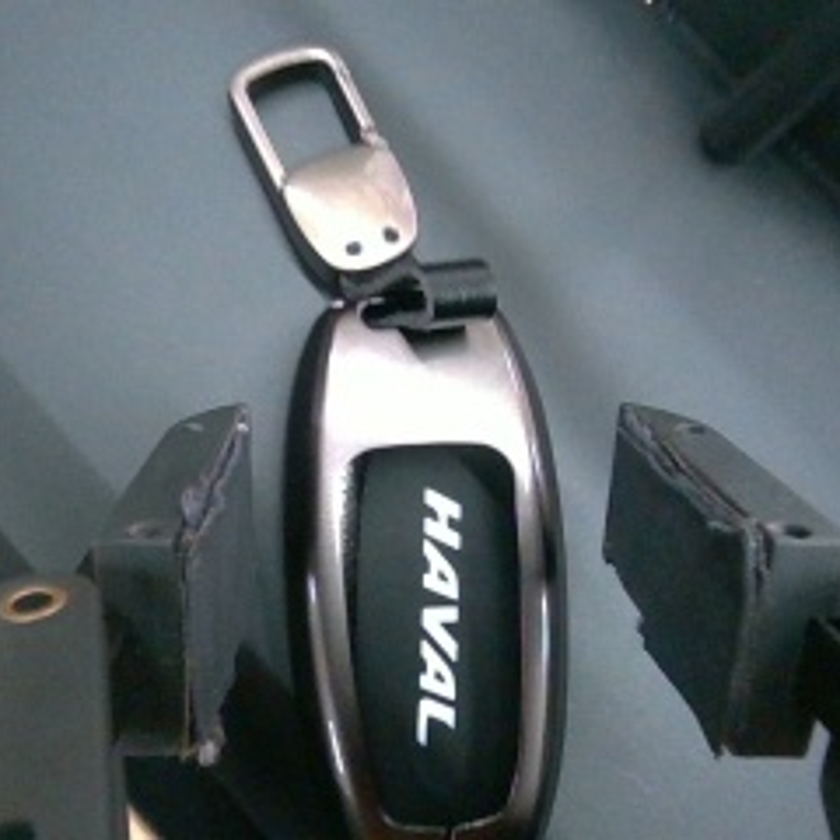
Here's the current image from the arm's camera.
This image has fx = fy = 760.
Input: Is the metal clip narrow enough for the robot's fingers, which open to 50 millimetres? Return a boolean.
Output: True
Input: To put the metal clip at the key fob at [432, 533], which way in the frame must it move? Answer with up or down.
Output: down
